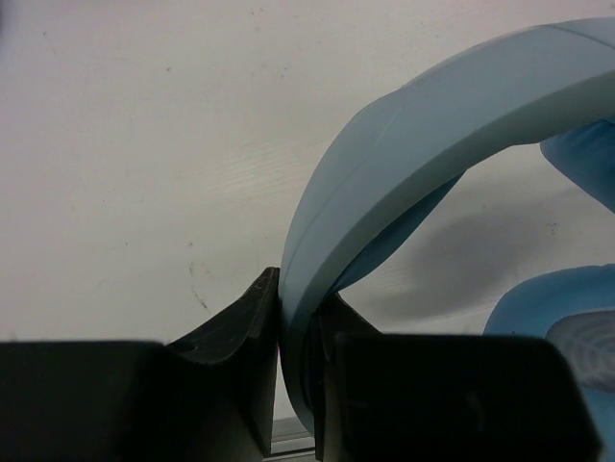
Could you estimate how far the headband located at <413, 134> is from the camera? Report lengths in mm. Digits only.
87
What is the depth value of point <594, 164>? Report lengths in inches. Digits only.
4.6
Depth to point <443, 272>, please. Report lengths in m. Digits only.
0.306
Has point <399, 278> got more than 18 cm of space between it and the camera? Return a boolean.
True
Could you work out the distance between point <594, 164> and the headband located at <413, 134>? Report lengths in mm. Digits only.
72
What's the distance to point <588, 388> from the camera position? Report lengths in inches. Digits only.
6.0
